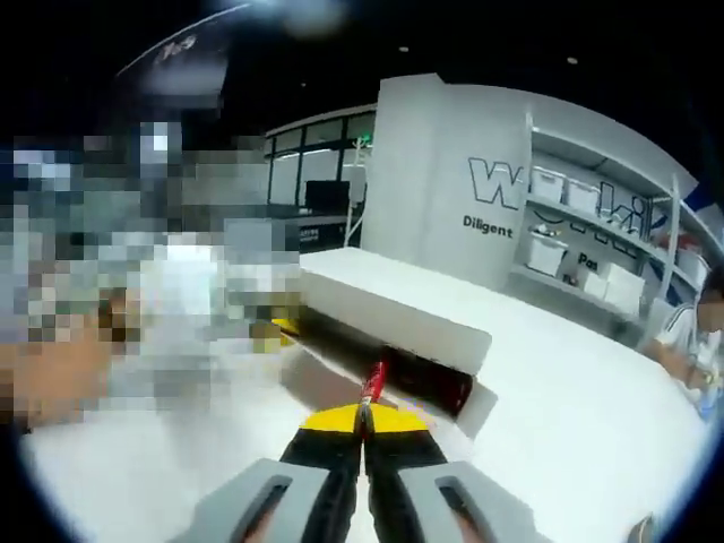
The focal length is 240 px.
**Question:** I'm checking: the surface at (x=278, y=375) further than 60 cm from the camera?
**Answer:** nope

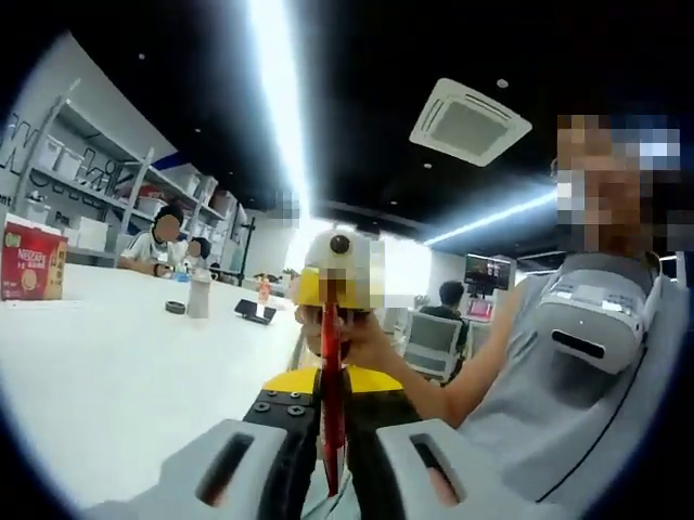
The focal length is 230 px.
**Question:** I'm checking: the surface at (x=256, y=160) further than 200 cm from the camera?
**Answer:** yep

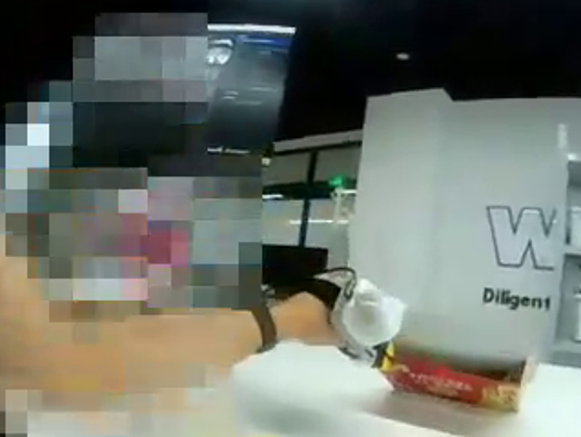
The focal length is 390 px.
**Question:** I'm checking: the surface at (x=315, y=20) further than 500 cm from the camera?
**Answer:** nope

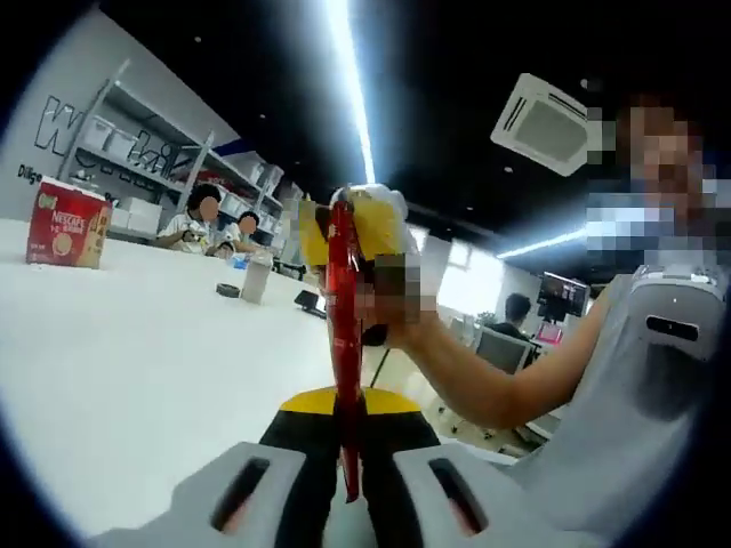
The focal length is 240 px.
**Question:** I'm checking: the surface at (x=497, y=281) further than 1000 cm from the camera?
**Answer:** nope

